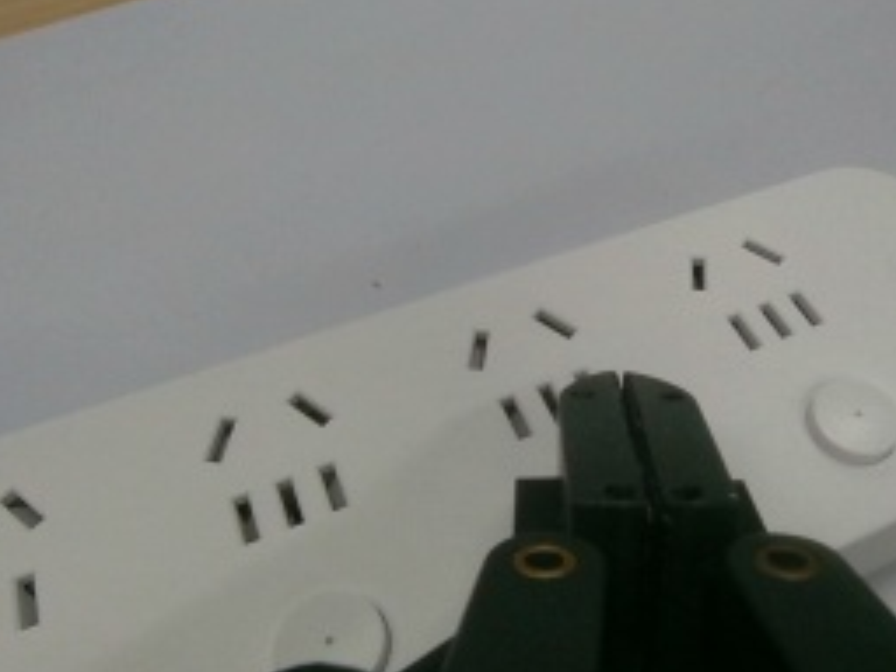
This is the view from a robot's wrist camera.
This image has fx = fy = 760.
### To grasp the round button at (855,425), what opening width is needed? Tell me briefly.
The round button at (855,425) has a width of 14 mm.

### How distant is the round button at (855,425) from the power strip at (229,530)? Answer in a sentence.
The estimated distance from the round button at (855,425) to the power strip at (229,530) is 95 mm.

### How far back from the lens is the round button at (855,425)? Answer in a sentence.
In this image, the depth of the round button at (855,425) is roughly 118 mm.

